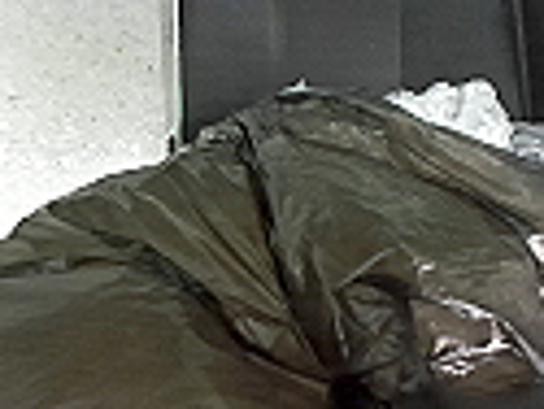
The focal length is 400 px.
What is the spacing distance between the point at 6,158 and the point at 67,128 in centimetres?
10.2

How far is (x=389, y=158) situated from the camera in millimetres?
139

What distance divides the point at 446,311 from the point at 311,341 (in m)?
0.039

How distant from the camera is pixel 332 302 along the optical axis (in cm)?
11.1

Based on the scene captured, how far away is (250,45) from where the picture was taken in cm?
39.6

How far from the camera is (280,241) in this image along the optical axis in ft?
0.402

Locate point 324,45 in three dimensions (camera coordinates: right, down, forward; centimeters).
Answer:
(5.6, -16.8, 41.3)

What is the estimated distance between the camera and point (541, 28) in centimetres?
43.3

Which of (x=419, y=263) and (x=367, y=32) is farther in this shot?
(x=367, y=32)

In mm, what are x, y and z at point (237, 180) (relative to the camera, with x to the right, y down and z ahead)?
(-12, -8, 141)

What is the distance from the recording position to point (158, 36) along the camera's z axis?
0.653 meters

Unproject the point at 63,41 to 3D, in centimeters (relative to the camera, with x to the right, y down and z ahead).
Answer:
(-32.1, -25.3, 63.9)

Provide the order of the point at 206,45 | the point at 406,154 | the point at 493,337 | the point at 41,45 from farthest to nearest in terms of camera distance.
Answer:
the point at 41,45 → the point at 206,45 → the point at 406,154 → the point at 493,337

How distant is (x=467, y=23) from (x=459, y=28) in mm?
13

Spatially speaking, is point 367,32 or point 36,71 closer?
point 367,32

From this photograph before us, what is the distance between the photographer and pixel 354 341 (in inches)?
4.33

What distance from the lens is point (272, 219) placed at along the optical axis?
0.129m

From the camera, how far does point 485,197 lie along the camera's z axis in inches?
4.95

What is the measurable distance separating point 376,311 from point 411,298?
11 mm

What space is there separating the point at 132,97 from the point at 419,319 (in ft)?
2.124

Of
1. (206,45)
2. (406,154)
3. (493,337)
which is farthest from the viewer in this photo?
(206,45)

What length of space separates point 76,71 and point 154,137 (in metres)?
0.151

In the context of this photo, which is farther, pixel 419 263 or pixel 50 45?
pixel 50 45
